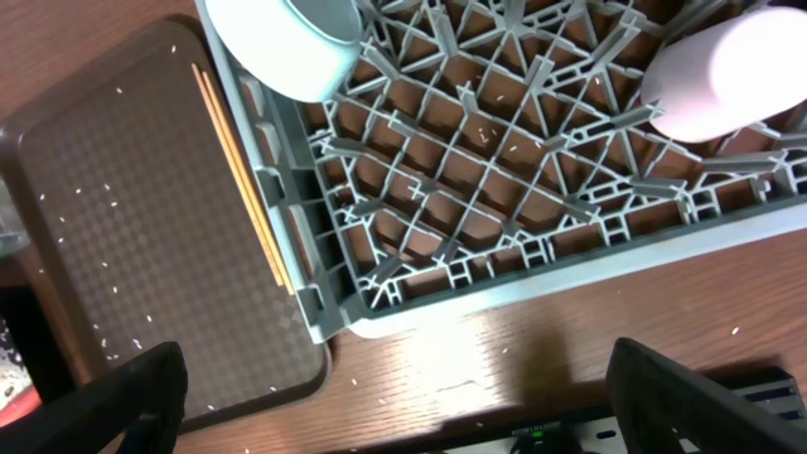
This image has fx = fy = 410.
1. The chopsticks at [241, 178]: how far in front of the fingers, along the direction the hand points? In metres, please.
0.320 metres.
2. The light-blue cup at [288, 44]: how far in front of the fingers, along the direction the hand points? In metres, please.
0.223 metres.
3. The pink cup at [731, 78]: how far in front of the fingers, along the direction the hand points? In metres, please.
0.168 metres.
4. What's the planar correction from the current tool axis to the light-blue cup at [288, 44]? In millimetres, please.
Left by 75 millimetres, up by 68 millimetres.
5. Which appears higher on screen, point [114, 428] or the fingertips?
The fingertips.
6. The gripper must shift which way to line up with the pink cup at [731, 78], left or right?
Right.
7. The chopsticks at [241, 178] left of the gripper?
Yes.
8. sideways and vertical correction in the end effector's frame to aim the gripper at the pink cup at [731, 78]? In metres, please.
Right by 0.184 metres, up by 0.051 metres.
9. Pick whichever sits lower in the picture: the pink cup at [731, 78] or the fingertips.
The fingertips.
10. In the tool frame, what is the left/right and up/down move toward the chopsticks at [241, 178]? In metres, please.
Left by 0.161 metres, down by 0.057 metres.
